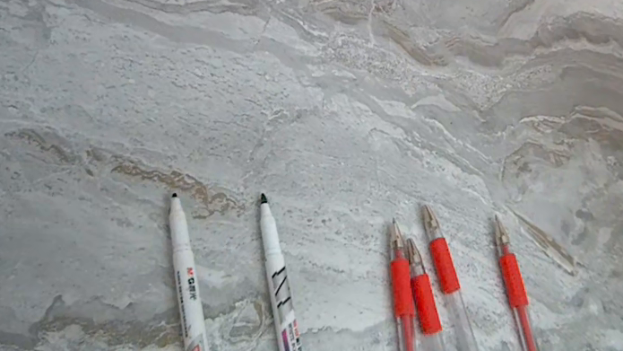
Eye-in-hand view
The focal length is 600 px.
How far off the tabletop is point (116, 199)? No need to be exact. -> 0 cm
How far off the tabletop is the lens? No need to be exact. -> 31 cm
